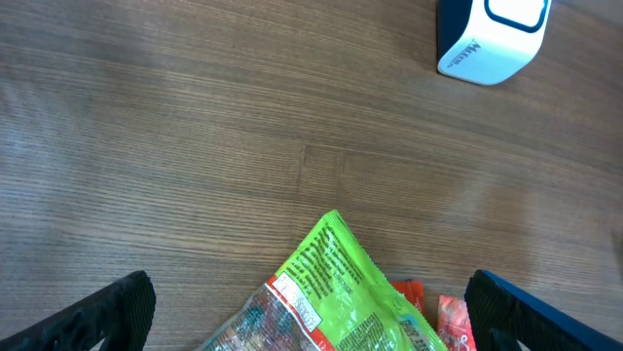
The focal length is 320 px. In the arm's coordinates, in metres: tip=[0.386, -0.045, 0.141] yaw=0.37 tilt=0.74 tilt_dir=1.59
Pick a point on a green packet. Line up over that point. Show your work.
Green packet: at (327, 306)
Where the gripper would land: (250, 266)
Offset right in the picture ≈ 0.054 m
Offset up in the picture ≈ -0.027 m
Picture right, in the arm's axes = (cos(yaw), sin(yaw)) = (cos(0.37), sin(0.37)) = (0.932, 0.362)
Picture up, in the arm's axes = (-sin(yaw), cos(yaw)) = (-0.362, 0.932)
Move = offset right × picture right + offset up × picture up = 0.054 × (0.932, 0.362) + (-0.027) × (-0.362, 0.932) = (0.060, -0.006) m
New position = tip + move = (0.386, -0.045) + (0.060, -0.006) = (0.446, -0.051) m
Length of the move = √(0.060² + (-0.006)²) = 0.060 m
Lined up to begin with (within 0.02 m)? 0.060 ≥ 0.02, so no
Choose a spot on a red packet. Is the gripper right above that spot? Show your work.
Red packet: at (453, 323)
Where the gripper would land: (250, 266)
Offset right in the picture ≈ 0.165 m
Offset up in the picture ≈ -0.046 m
Picture right, in the arm's axes = (cos(yaw), sin(yaw)) = (cos(0.37), sin(0.37)) = (0.932, 0.362)
Picture up, in the arm's axes = (-sin(yaw), cos(yaw)) = (-0.362, 0.932)
Move = offset right × picture right + offset up × picture up = 0.165 × (0.932, 0.362) + (-0.046) × (-0.362, 0.932) = (0.170, 0.017) m
New position = tip + move = (0.386, -0.045) + (0.170, 0.017) = (0.556, -0.028) m
Length of the move = √(0.170² + 0.017²) = 0.171 m
Lined up (within 0.02 m)? 0.171 ≥ 0.02, so no
